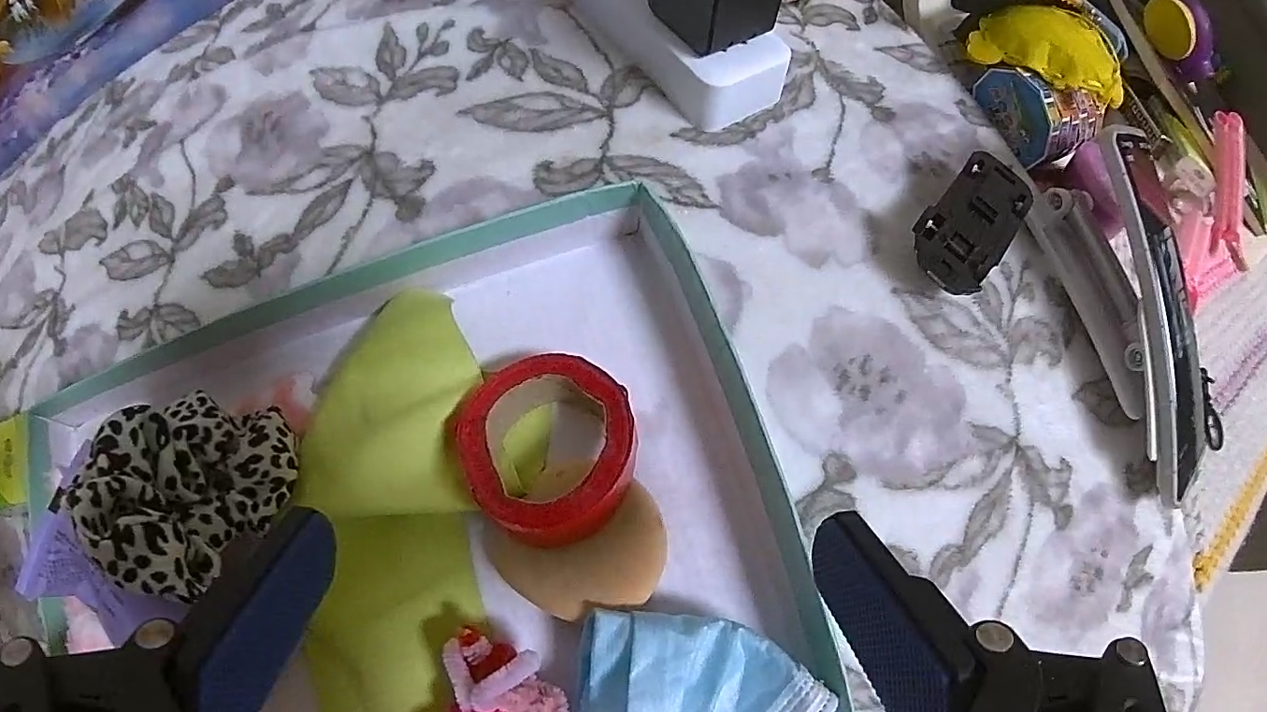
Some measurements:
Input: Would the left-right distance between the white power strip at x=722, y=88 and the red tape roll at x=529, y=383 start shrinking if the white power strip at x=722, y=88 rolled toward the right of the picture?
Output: No.
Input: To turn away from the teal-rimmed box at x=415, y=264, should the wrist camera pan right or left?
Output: Right.
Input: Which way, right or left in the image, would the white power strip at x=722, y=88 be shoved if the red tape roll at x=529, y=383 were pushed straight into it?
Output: Right.
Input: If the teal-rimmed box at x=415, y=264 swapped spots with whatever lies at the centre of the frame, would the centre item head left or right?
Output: Left.
